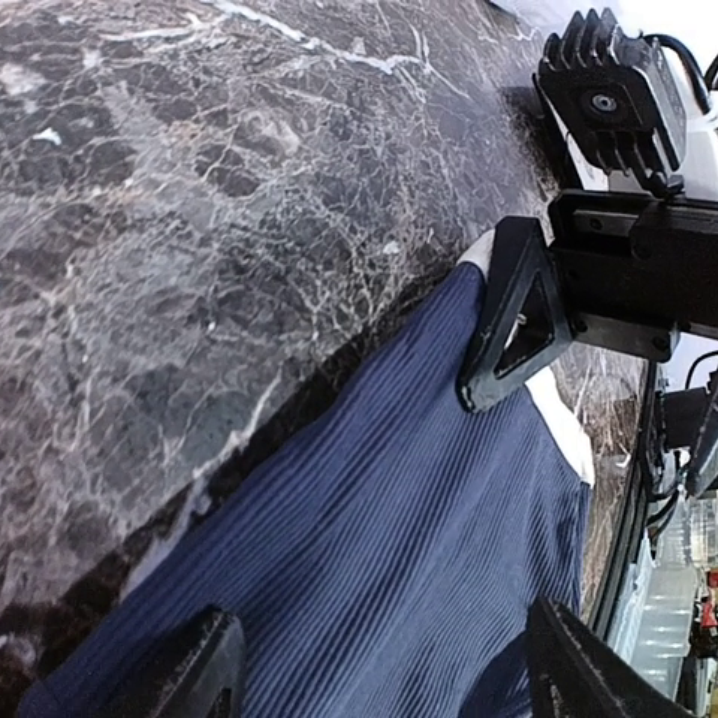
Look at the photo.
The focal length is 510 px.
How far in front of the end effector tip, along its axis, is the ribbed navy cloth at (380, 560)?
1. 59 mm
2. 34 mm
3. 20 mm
2
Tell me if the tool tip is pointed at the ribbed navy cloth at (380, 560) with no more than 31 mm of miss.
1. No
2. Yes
2
